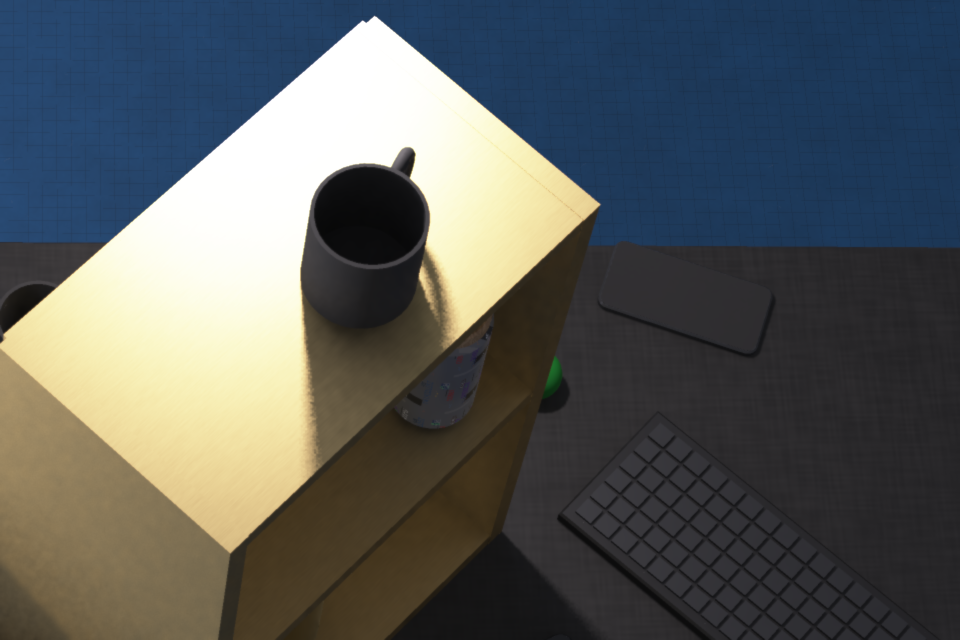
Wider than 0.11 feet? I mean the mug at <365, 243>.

yep

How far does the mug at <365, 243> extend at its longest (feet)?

0.4

